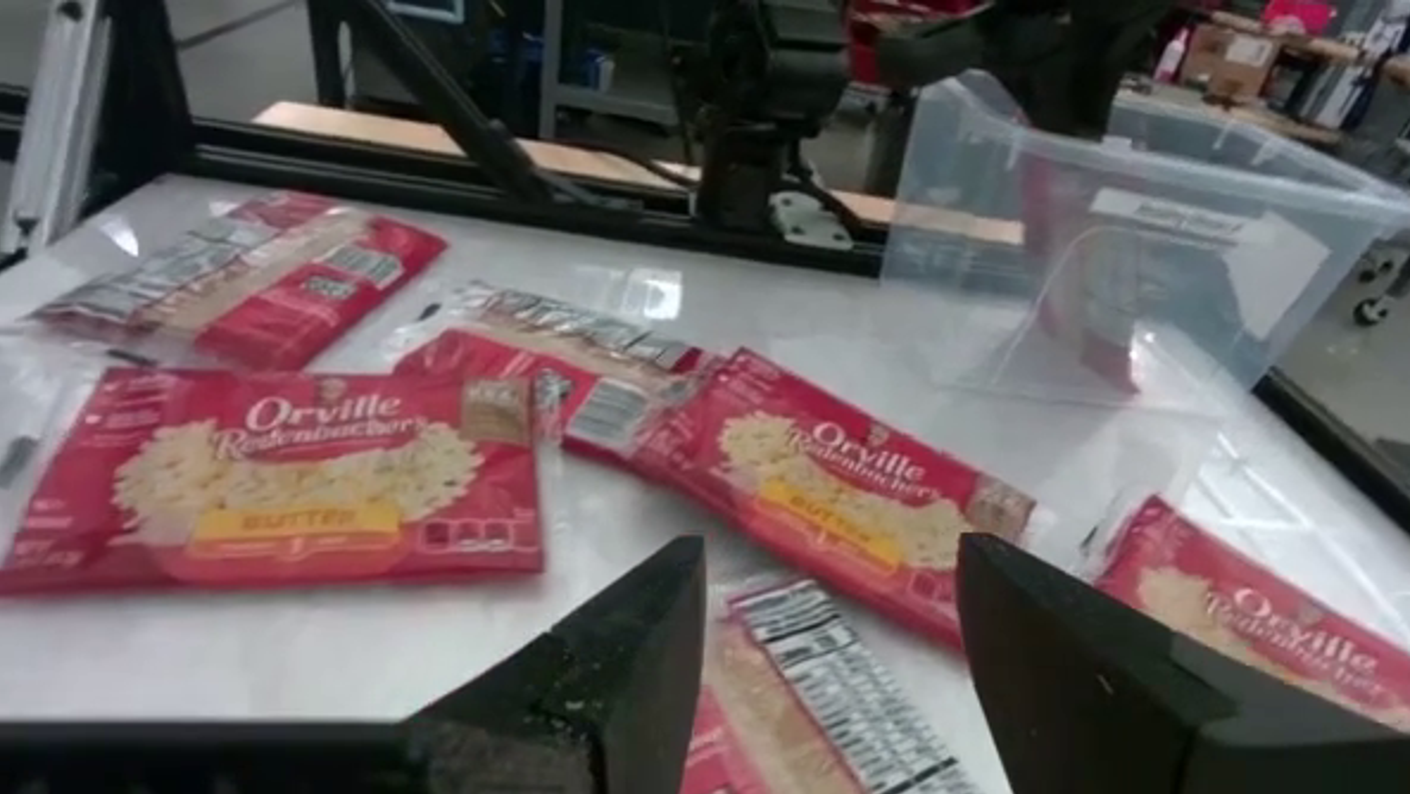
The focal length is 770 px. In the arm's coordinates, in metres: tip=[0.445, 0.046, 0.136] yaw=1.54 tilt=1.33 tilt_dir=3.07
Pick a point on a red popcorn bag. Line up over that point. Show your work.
Red popcorn bag: at (224, 479)
Spot straight below the gripper: below the image
Offset right in the image ≈ -0.175 m
Offset up in the image ≈ 0.122 m
Image right, in the arm's axes = (cos(yaw), sin(yaw)) = (cos(1.54), sin(1.54)) = (0.031, 1.000)
Image up, in the arm's axes = (-sin(yaw), cos(yaw)) = (-1.000, 0.031)
Move = offset right × image right + offset up × image up = -0.175 × (0.031, 1.000) + 0.122 × (-1.000, 0.031) = (-0.127, -0.171) m
Target = tip + move = (0.445, 0.046) + (-0.127, -0.171) = (0.318, -0.125) m
Distance to move = √((-0.127)² + (-0.171)²) = 0.213 m
Lined up before moving (within 0.02 m)? 0.213 ≥ 0.02, so no
